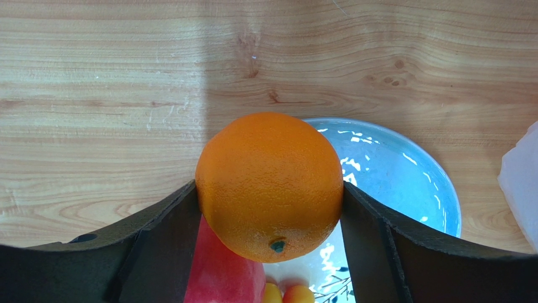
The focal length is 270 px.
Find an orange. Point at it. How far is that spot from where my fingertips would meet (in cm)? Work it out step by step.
Where the fingertips would meet: pixel (271, 189), depth: about 14.9 cm
Orange: pixel (270, 182), depth: about 11.3 cm
Forward = object depth - fingertip depth = 11.3 - 14.9 = -3.6 cm
Right of the fingertips: about 0.0 cm
Down from the fingertips: about -0.7 cm
Total distance = sqrt(forward^2 + right^2 + down^2) = sqrt((-3.6)^2 + 0.0^2 + (-0.7)^2) = 3.7 cm
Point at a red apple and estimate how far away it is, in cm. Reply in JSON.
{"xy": [227, 278], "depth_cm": 14.7}
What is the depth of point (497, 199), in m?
0.20
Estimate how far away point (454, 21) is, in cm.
15.5
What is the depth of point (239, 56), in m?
0.16
